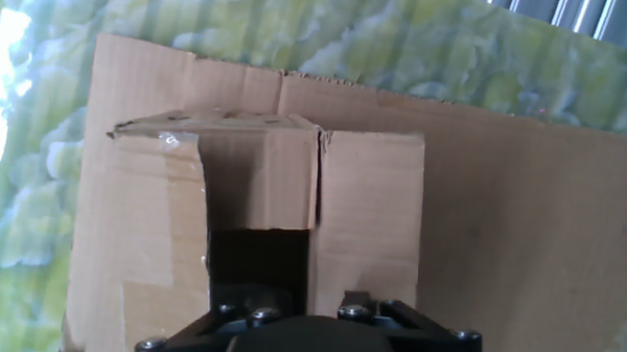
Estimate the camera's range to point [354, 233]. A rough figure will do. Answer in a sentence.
Seen from the camera, point [354, 233] lies at a depth of 8 in.
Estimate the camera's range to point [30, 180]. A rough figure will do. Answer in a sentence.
Seen from the camera, point [30, 180] lies at a depth of 16 in.
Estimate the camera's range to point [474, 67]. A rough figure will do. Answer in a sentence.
Seen from the camera, point [474, 67] lies at a depth of 16 in.
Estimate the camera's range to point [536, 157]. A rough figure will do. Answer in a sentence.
Seen from the camera, point [536, 157] lies at a depth of 16 in.
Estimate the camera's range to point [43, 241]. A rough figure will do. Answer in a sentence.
Seen from the camera, point [43, 241] lies at a depth of 16 in.
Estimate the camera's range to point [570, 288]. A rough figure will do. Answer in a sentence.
Seen from the camera, point [570, 288] lies at a depth of 17 in.
